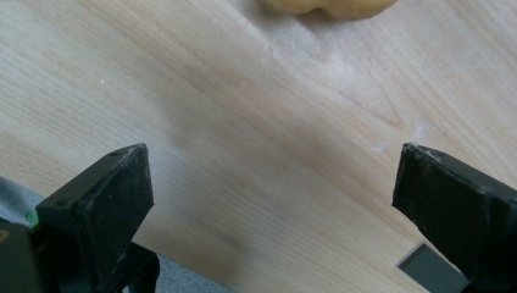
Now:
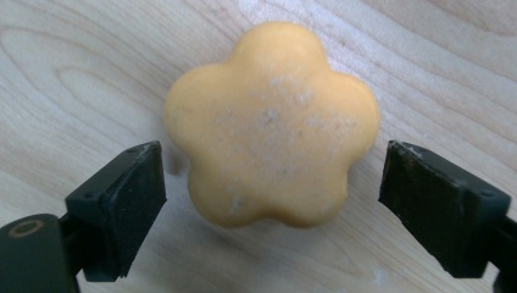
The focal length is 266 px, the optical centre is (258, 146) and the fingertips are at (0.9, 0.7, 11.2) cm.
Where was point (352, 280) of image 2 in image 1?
[394, 132]
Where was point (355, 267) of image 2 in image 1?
[398, 118]
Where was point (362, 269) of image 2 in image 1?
[405, 120]
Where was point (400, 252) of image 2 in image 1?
[442, 101]
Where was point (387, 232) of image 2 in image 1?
[431, 77]
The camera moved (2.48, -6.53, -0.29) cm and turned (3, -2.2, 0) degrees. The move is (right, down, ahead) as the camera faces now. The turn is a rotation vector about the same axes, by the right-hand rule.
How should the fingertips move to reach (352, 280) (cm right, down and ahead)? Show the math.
In image 1: (394, 132)
Lens distortion: small
Without the rotation = (394, 132) rotated by (-3, 2.2, 0) degrees = (407, 146)
Parallax in y = 146 − 280 = -134 px
Pixels from centre = 146 − 146 = 0 px
Depth = (focal length × move down − pixels from centre × move ahead) ÷ parallax = (266 × (-6.53) − 0 × (-0.29)) ÷ (-134) = (-1736.98 − 0) ÷ (-134) = -1736.98 ÷ (-134) = 13.0 cm
Right of the camera = (x − centre x) × depth ÷ focal length = (352 − 258) × 13.0 ÷ 266 = 4.6 cm
Down from the camera = (y − centre y) × depth ÷ focal length = (280 − 146) × 13.0 ÷ 266 = 6.5 cm
Offset = (right, down, depth) − fingertips = (4.6, 6.5, 13.0) − (0.9, 0.7, 11.2) = (3.7, 5.8, 1.8) cm
Between the fingers? no
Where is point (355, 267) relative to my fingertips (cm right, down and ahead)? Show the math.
In image 1: (398, 118)
Lens distortion: small
Without the rotation = (398, 118) rotated by (-3, 2.2, 0) degrees = (411, 132)
Parallax in y = 132 − 267 = -135 px
Pixels from centre = 132 − 146 = -14 px
Depth = (focal length × move down − pixels from centre × move ahead) ÷ parallax = (266 × (-6.53) − (-14) × (-0.29)) ÷ (-135) = (-1736.98 − 4.06) ÷ (-135) = -1741.04 ÷ (-135) = 12.9 cm
Right of the camera ≈ 4.8 cm
Down from the camera ≈ 6.0 cm
Offset = (right, down, depth) − fingertips = (4.8, 6.0, 12.9) − (0.9, 0.7, 11.2) = (3.9, 5.3, 1.7) cm
Between the fingers? no
